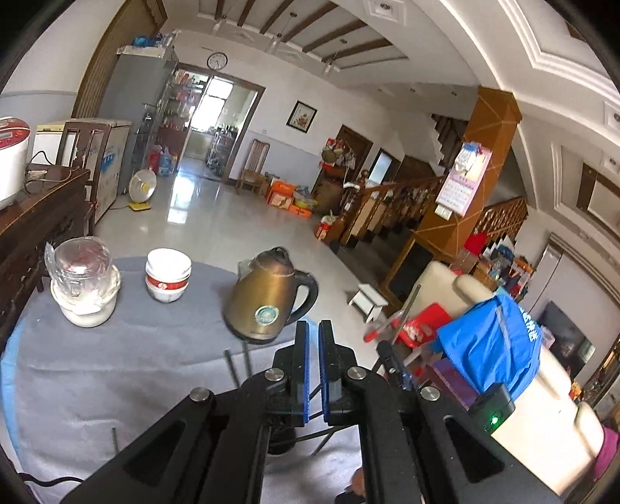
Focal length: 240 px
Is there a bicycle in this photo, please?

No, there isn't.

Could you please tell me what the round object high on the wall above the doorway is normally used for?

It is a clock, which is normally used for telling the time.

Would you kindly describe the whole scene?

This is a spacious indoor living area with a shiny floor, a wooden staircase and a doorway leading to another room. In the foreground, a dark gripper reaches over a table with a grey cover, which holds a kettle and some bowls. A pale sofa with a bright blue item on it stands to the right.

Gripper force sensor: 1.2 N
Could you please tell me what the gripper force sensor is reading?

The gripper force sensor is reading 1.2 N.

Say the depth of the spot at column 319, row 75.

345 cm

